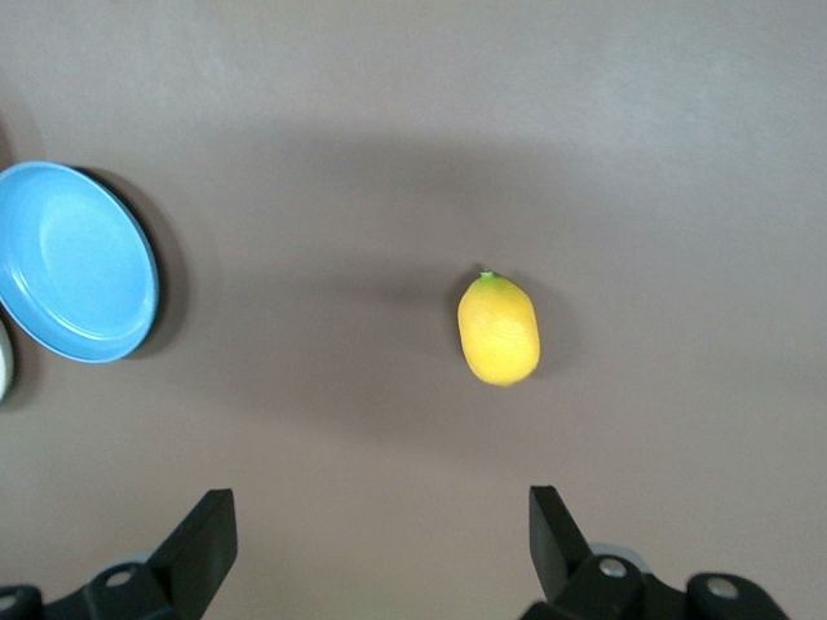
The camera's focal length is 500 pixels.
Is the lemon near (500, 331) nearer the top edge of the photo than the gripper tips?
yes
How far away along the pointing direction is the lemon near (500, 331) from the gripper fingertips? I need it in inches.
7.5 in
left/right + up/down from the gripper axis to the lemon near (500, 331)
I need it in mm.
72 mm to the right / 24 mm up
